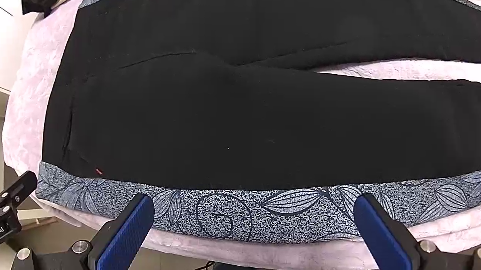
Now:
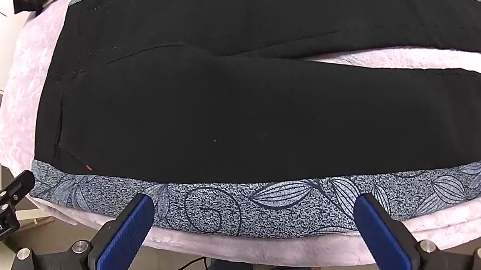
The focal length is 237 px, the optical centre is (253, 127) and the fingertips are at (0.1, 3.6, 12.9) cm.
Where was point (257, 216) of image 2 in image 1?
[267, 222]
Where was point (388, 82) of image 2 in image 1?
[394, 93]
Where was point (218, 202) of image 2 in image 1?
[229, 208]
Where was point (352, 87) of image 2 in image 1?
[360, 98]
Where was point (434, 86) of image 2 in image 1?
[438, 96]
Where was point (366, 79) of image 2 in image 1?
[373, 90]
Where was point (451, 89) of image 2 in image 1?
[454, 99]
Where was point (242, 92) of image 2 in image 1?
[254, 101]
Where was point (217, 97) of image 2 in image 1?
[229, 105]
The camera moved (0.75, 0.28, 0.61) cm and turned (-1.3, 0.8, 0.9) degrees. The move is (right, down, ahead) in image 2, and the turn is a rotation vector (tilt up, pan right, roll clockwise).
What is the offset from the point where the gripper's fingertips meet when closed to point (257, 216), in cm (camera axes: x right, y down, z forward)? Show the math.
Match in image 1: (267, 222)
Lens distortion: small
With the camera's turn undone = (267, 222) rotated by (1.3, -0.8, -0.9) degrees = (265, 216)
Shift in x = 265 - 257 = 8 px, too small to triangulate
Estimated depth ≈ 18.5 cm
Right of the camera ≈ 0.3 cm
Down from the camera ≈ 7.3 cm
Offset = (right, down, depth) - fingertips = (0.3, 7.3, 18.5) - (0.1, 3.6, 12.9) = (0.2, 3.7, 5.6) cm
Between the fingers? no
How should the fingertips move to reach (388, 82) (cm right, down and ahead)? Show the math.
Match in image 1: (394, 93)
Lens distortion: too large to triangulate
Estimated depth ≈ 16.9 cm
Right of the camera ≈ 11.1 cm
Down from the camera ≈ -3.7 cm
Offset = (right, down, depth) - fingertips = (11.1, -3.7, 16.9) - (0.1, 3.6, 12.9) = (11.0, -7.3, 4.0) cm
Between the fingers? no
